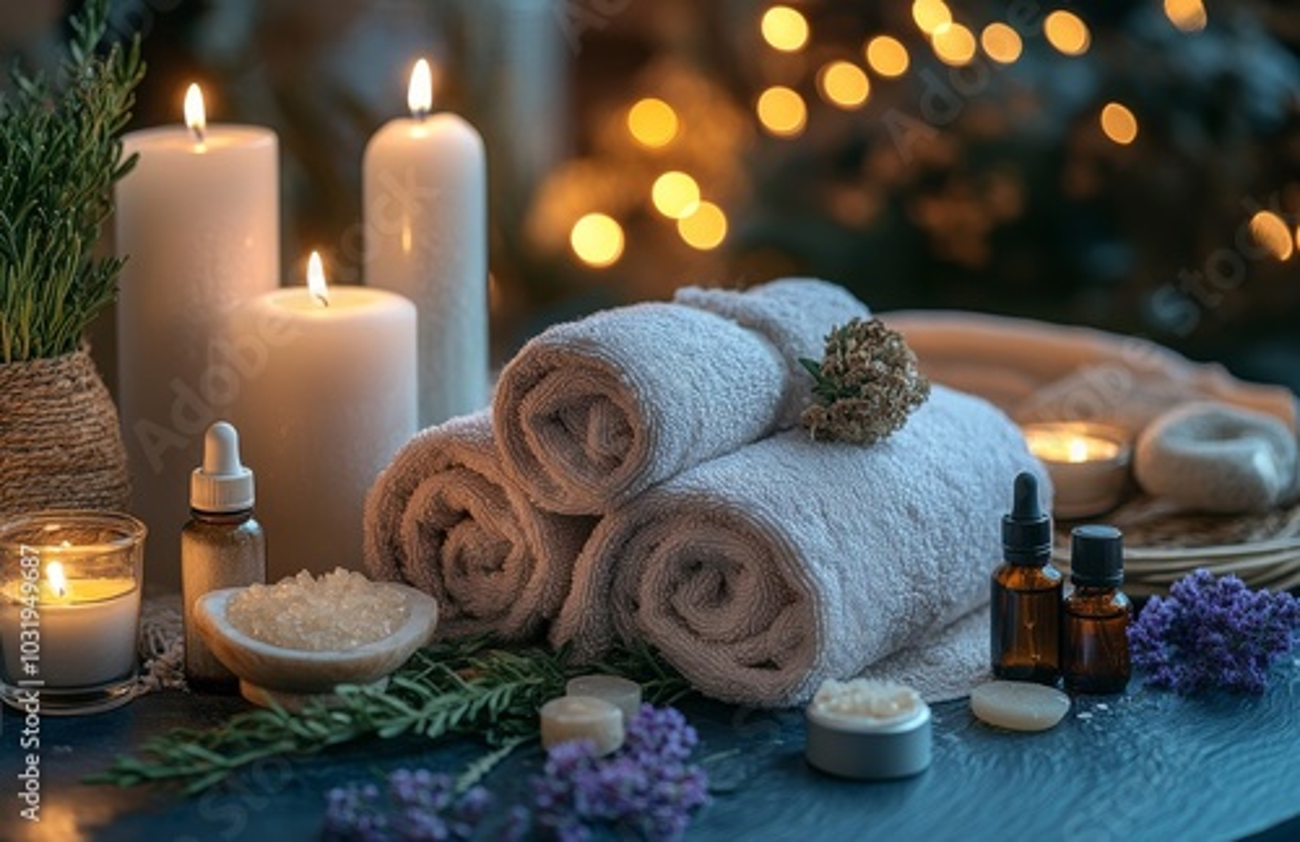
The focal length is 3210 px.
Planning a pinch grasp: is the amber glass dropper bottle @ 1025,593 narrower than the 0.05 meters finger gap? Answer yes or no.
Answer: Yes.
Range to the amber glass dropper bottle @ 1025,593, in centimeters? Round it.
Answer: 128 centimeters.
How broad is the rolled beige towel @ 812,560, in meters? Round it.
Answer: 0.10 meters.
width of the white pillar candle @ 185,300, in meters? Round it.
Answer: 0.06 meters.
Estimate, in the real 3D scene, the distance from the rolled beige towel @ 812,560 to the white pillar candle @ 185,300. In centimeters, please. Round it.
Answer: 31 centimeters.
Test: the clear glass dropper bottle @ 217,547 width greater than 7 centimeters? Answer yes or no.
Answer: No.
